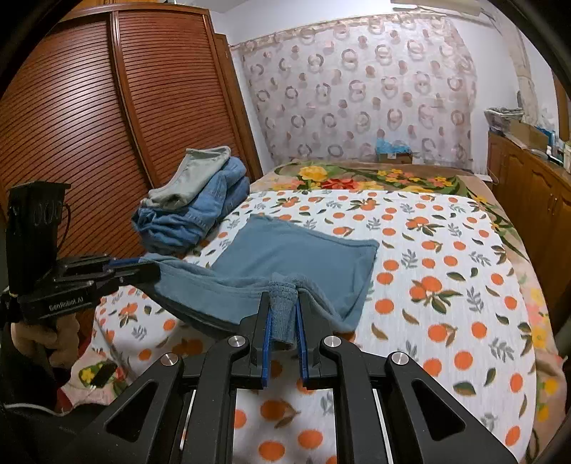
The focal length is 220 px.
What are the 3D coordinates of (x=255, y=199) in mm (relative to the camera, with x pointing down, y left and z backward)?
(-113, 68, -542)

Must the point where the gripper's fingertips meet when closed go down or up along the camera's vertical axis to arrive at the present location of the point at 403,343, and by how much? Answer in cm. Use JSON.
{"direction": "down", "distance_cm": 5.7}

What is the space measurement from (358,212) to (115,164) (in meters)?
0.888

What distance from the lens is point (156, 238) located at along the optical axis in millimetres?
385

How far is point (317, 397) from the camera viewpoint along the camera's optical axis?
0.163 metres

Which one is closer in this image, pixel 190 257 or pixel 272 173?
pixel 190 257

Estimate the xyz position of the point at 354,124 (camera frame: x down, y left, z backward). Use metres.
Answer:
(-1.092, -0.642, -1.748)

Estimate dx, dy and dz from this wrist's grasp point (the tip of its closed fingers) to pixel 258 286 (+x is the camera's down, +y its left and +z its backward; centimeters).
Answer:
(-1.0, 1.7, -1.5)

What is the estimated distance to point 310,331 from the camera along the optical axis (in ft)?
0.281

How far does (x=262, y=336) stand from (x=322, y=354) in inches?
0.94

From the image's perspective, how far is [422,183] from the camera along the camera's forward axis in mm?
963

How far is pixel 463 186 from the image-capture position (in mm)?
890

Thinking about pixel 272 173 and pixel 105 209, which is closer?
pixel 105 209

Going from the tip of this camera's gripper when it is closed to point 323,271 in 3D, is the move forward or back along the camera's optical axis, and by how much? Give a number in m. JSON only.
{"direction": "forward", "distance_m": 0.101}

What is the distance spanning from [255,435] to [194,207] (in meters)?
0.382

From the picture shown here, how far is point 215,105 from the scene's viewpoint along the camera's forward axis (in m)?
1.053

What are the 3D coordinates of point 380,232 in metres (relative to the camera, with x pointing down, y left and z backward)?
(-0.020, -0.148, -0.320)

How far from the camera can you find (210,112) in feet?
3.374

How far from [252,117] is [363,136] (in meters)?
1.143

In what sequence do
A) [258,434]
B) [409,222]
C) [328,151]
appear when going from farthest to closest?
[328,151]
[409,222]
[258,434]

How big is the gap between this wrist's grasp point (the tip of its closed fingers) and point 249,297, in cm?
2.5

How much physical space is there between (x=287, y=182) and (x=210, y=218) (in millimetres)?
905

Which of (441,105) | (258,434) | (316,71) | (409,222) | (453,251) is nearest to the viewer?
(258,434)

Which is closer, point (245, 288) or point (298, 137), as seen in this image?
point (245, 288)

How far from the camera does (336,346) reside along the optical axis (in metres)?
0.074

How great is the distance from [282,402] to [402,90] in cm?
214.4

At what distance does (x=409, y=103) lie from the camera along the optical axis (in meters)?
1.408
